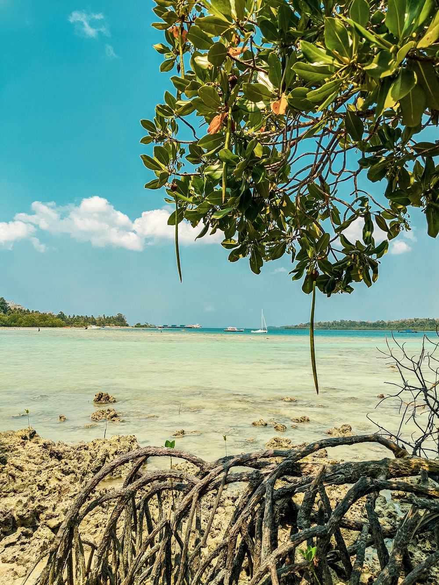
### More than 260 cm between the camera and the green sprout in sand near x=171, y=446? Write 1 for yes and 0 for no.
0

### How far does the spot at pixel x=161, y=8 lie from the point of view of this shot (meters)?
1.681

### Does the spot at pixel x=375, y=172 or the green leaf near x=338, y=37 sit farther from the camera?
spot at pixel x=375, y=172

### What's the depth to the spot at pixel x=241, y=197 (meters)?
1.574

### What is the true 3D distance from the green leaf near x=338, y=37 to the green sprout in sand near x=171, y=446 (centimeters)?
176.3

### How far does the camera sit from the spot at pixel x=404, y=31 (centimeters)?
102.5

